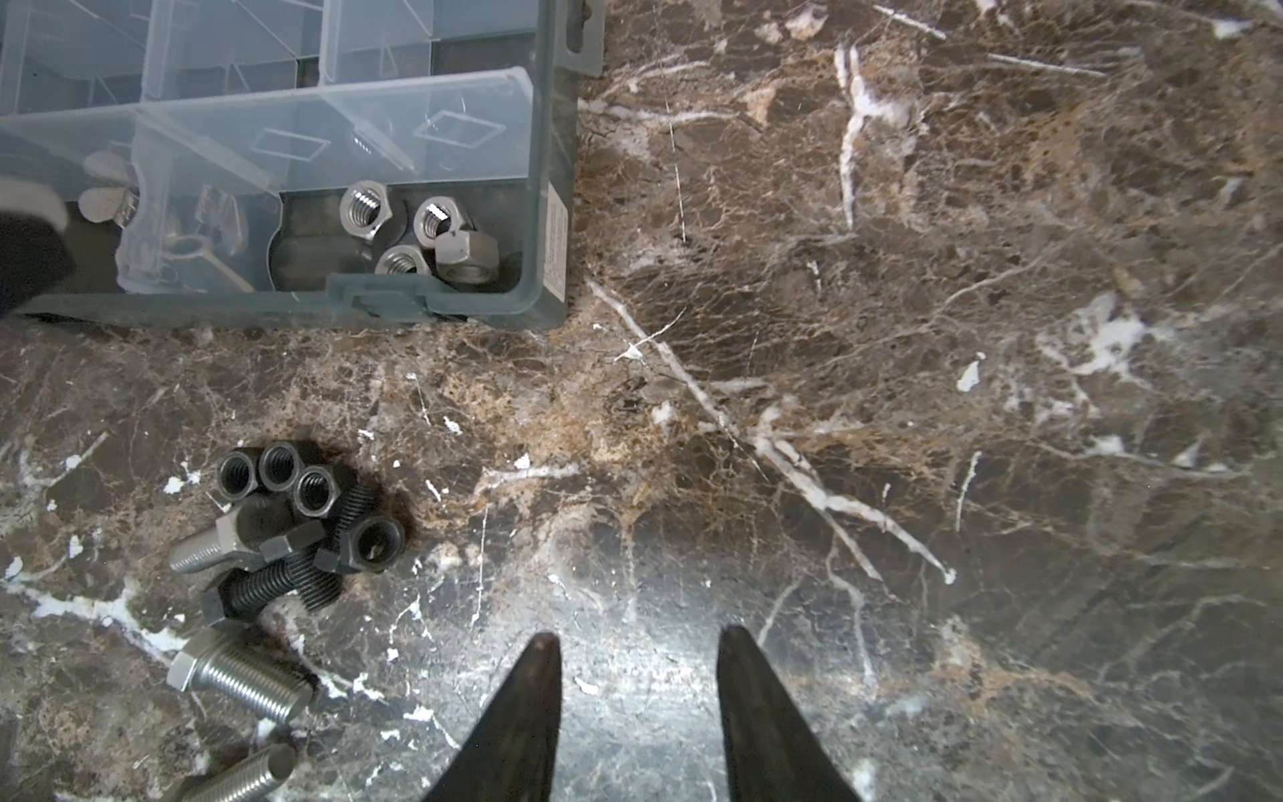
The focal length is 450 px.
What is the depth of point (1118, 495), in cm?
15.4
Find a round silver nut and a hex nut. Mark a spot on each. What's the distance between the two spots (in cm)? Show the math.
Round silver nut: pixel (403, 257), depth ≈ 19.1 cm
Hex nut: pixel (465, 248), depth ≈ 17.2 cm
Gap in the image plane ≈ 3.4 cm
Depth gap = 19.1 - 17.2 = 1.9 cm
Distance = sqrt(gap in the image plane^2 + depth gap^2) = sqrt(3.4^2 + 1.9^2) = 3.9 cm
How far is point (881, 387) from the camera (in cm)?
16.9
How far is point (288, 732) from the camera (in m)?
0.197
